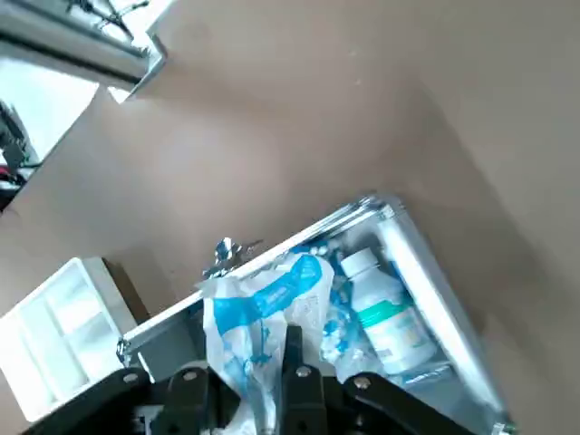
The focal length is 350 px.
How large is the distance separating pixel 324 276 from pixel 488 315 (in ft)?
0.715

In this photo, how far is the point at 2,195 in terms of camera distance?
1.637 feet

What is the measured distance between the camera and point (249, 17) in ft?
1.123

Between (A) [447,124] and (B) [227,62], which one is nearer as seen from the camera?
(A) [447,124]

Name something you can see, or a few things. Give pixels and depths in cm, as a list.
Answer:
- white disinfectant bottle (381, 304): 27.6 cm
- crumpled blue-and-white packet (263, 316): 13.3 cm

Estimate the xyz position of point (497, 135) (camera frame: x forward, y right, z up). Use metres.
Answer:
(0.281, 0.166, 0.067)

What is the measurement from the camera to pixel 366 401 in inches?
3.74

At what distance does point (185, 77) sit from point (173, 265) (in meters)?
0.211

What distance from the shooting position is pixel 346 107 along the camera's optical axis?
32.0 cm

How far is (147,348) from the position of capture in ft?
0.999

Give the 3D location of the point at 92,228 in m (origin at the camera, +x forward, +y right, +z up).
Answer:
(0.447, -0.254, -0.013)

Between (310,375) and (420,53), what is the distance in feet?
0.933

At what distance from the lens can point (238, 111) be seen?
358 millimetres

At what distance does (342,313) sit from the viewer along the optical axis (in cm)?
30.0

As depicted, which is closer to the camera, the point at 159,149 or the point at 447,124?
the point at 447,124

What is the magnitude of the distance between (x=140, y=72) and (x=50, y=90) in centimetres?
17.4

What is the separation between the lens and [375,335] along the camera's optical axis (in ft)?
0.906

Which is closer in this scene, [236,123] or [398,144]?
[398,144]
